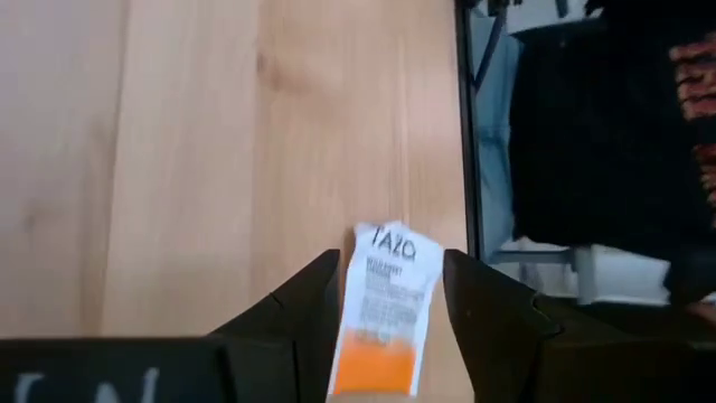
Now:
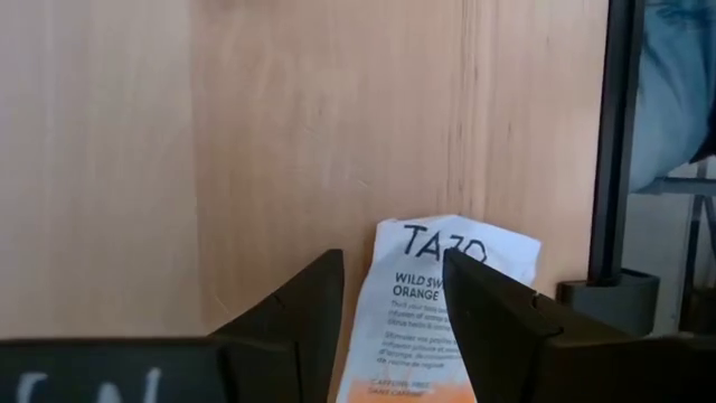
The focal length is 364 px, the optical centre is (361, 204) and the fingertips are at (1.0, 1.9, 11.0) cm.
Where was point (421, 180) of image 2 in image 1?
[375, 201]
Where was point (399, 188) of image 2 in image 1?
[364, 205]
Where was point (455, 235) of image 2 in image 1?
[399, 235]
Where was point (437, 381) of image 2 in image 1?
[395, 335]
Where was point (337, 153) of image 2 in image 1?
[331, 183]
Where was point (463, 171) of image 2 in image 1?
[397, 200]
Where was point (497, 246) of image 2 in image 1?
[420, 246]
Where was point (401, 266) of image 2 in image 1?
[370, 253]
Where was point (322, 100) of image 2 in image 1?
[323, 152]
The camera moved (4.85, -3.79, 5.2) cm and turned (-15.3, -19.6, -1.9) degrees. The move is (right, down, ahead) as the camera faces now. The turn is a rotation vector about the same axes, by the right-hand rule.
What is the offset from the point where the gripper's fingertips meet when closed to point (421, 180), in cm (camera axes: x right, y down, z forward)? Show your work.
Match in image 1: (375, 201)
Lens distortion: small
Corrected for the turn = (375, 201) rotated by (15.3, 19.6, 1.9) degrees = (513, 99)
Disparity in x = 513 − 421 = 92 px
Pixels from centre = 513 − 361 = 152 px
Depth = (focal length × move right − pixels from centre × move ahead) ÷ disparity = (364 × 4.85 − 152 × 5.2) ÷ 92 = (1765.4 − 790.4) ÷ 92 = 975 ÷ 92 = 10.6 cm
Right of the camera = (x − centre x) × depth ÷ focal length = (421 − 361) × 10.6 ÷ 364 = 1.7 cm
Down from the camera = (y − centre y) × depth ÷ focal length = (180 − 204) × 10.6 ÷ 364 = -0.7 cm
From the fingertips = (right, down, depth) − fingertips = (1.7, -0.7, 10.6) − (1.0, 1.9, 11.0) = (0.7, -2.6, -0.4) cm
Is that point where the fingertips would close? no
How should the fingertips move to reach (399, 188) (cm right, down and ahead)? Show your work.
Match in image 1: (364, 205)
Lens distortion: small
Corrected for the turn = (364, 205) rotated by (15.3, 19.6, 1.9) degrees = (499, 104)
Disparity in x = 499 − 399 = 100 px
Pixels from centre = 499 − 361 = 138 px
Depth = (focal length × move right − pixels from centre × move ahead) ÷ disparity = (364 × 4.85 − 138 × 5.2) ÷ 100 = (1765.4 − 717.6) ÷ 100 = 1047.8 ÷ 100 = 10.5 cm
Right of the camera = (x − centre x) × depth ÷ focal length = (399 − 361) × 10.5 ÷ 364 = 1.1 cm
Down from the camera = (y − centre y) × depth ÷ focal length = (188 − 204) × 10.5 ÷ 364 = -0.5 cm
From the fingertips = (right, down, depth) − fingertips = (1.1, -0.5, 10.5) − (1.0, 1.9, 11.0) = (0.1, -2.4, -0.5) cm
Is that point where the fingertips would close? no
